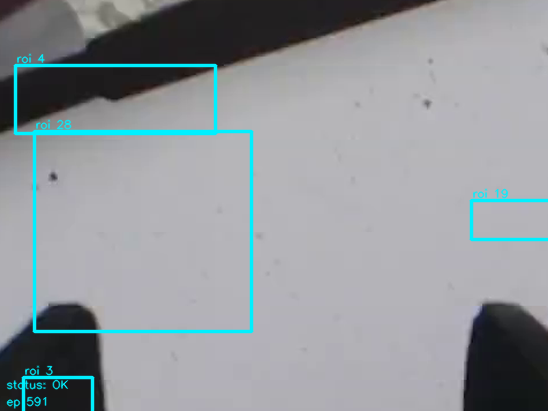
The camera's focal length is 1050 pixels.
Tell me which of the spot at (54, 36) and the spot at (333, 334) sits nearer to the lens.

spot at (54, 36)

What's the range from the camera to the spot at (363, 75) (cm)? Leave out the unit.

21.8

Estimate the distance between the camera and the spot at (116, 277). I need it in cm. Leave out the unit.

23.2

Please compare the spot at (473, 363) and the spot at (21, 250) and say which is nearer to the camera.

spot at (473, 363)

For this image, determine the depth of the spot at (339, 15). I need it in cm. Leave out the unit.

20.3

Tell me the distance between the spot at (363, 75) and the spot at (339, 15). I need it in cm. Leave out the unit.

1.8

